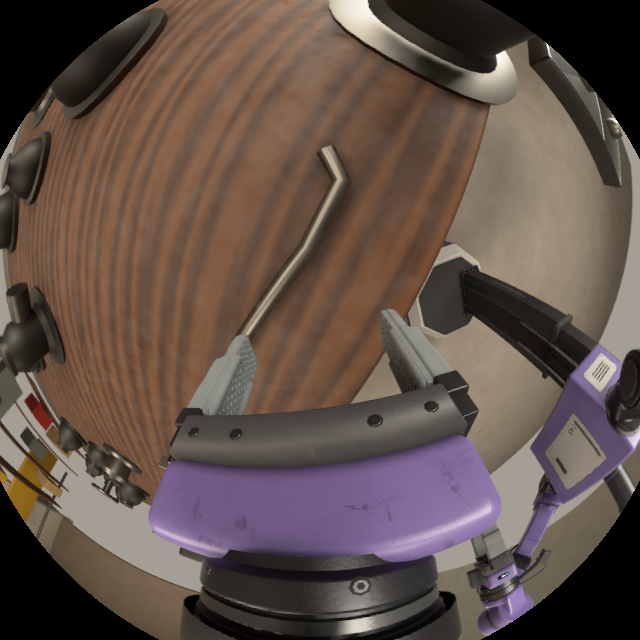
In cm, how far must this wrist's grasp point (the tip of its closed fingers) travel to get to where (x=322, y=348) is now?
17.2

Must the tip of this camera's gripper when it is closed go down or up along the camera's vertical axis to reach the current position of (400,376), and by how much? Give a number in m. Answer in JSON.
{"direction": "down", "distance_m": 0.018}

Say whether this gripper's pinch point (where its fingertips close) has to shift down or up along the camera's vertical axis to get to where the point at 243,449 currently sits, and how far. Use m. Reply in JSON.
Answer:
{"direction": "down", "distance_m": 0.024}

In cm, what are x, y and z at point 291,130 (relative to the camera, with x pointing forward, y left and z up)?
(19.2, 3.5, 23.3)

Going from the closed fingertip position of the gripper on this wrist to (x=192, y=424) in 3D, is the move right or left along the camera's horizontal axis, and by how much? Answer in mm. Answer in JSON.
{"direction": "left", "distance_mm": 43}

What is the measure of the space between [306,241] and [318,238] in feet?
0.046

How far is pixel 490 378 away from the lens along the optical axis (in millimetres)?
1545

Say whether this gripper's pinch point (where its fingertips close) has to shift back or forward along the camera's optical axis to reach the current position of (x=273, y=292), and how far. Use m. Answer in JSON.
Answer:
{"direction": "forward", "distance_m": 0.107}

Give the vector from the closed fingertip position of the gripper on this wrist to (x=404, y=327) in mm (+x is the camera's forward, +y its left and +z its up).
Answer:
(-37, -51, 10)

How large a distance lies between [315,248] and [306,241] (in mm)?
14

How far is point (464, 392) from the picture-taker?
0.217ft

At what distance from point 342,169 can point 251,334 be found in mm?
239

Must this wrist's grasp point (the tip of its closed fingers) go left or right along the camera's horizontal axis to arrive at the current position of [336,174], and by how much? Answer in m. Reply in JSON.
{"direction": "right", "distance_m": 0.021}

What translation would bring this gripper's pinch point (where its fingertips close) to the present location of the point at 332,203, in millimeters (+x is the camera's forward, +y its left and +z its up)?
(64, -17, 144)

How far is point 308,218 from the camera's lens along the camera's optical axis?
0.798 ft

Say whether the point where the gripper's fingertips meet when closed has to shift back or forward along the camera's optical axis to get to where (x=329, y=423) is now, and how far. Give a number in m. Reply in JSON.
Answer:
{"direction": "back", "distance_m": 0.095}

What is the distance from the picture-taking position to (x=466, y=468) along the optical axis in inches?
1.33

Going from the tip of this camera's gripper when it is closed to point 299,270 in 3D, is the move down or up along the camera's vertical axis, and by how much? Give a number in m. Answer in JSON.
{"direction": "up", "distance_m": 0.073}

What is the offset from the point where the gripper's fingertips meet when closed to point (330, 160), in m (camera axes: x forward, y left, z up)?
(0.041, -0.015, 0.191)

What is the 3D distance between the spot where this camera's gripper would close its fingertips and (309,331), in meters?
0.157
